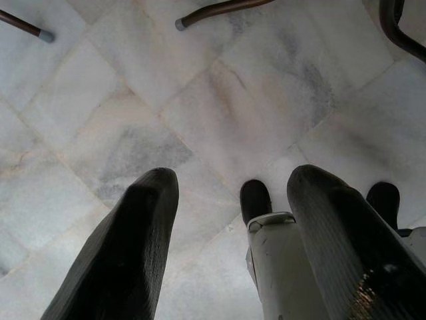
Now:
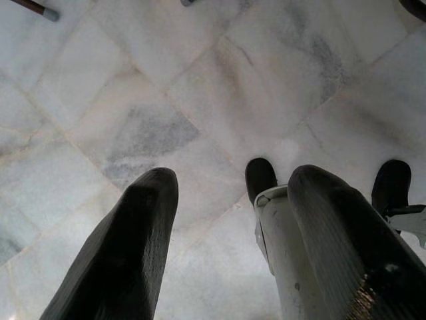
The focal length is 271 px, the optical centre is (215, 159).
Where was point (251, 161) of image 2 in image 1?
[245, 182]
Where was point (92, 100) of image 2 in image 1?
[85, 120]
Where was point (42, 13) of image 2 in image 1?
[37, 34]
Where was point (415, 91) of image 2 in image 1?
[402, 115]
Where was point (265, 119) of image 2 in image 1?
[257, 141]
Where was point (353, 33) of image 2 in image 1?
[343, 60]
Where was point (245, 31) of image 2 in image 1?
[239, 56]
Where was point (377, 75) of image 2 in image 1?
[365, 100]
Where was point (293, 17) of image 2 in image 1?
[284, 42]
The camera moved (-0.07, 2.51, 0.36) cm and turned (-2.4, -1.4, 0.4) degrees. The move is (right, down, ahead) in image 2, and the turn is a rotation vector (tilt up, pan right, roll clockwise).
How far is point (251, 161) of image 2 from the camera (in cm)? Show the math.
In image 1: (245, 182)
Lens distortion: small
Without the rotation = (245, 182) rotated by (2.4, 1.4, -0.4) degrees = (252, 170)
Parallax in y = 170 - 161 = 9 px, too small to triangulate
Depth by eye ≈ 65.8 cm
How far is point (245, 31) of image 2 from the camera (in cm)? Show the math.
In image 1: (239, 56)
Lens distortion: small
Without the rotation = (239, 56) rotated by (2.4, 1.4, -0.4) degrees = (245, 42)
Parallax in y = 42 - 31 = 11 px
Pixels from centre = 42 - 159 = -117 px
Depth = (focal length * move down - pixels from centre * move ahead) / parallax = (271 * 2.51 - (-117) * 0.36) / 11 = (680.21 - (-42.12)) / 11 = 722.33 / 11 = 65.7 cm
